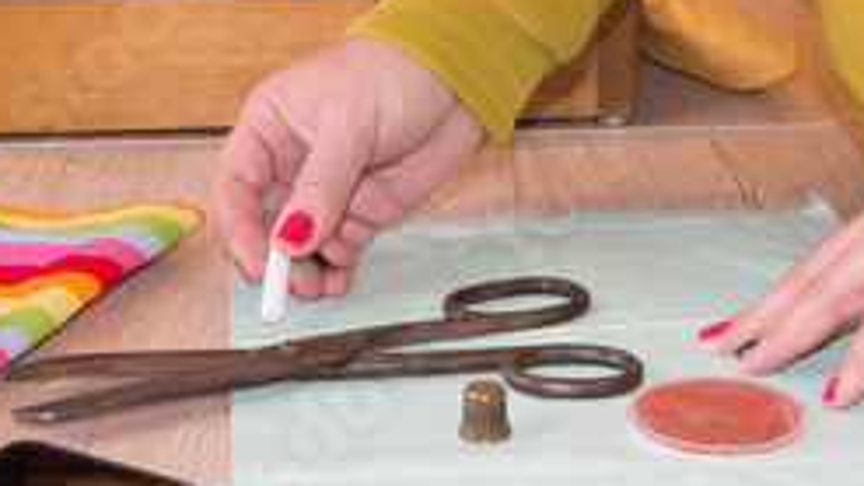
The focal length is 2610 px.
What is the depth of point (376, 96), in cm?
114.3
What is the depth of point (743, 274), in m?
1.16
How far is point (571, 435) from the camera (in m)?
1.00
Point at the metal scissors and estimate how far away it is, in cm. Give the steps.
Position in the image: (362, 354)
Edges: (5, 375), (627, 354)
Size in the image = sqrt((627 - 5)^2 + (375 - 354)^2) = 622 px
Physical size: about 24.6 cm
Distance from the camera = focal length * physical size / size in the image = 2610 * 24.6 / 622 = 103.2 cm
